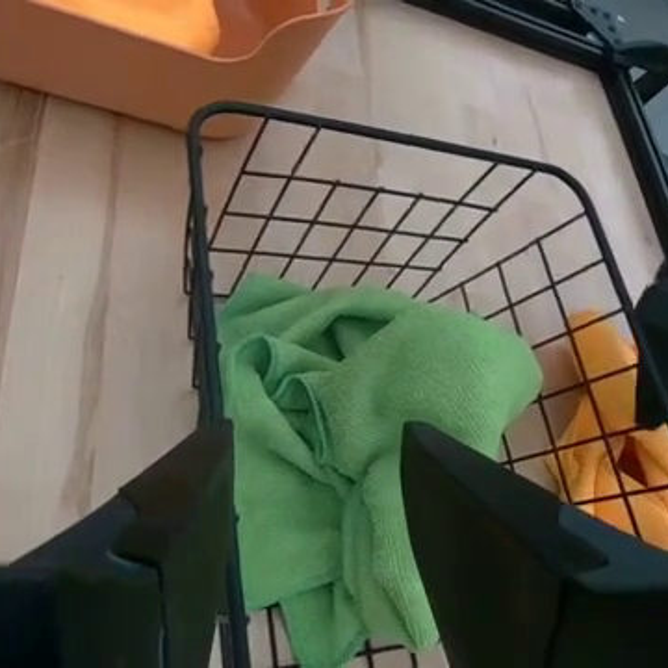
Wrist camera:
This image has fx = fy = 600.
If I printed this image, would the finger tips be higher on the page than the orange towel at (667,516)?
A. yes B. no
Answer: A
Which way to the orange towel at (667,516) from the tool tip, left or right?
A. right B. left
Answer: A
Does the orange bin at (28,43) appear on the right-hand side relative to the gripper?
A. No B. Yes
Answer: A
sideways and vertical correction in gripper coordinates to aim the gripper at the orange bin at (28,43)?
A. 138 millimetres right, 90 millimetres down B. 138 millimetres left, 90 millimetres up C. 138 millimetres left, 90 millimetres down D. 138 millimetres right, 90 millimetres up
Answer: B
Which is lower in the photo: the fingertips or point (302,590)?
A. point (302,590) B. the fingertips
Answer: A
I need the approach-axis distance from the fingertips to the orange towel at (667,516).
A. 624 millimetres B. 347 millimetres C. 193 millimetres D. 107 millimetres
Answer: C
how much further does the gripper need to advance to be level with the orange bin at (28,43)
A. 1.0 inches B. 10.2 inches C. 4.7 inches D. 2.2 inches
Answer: B
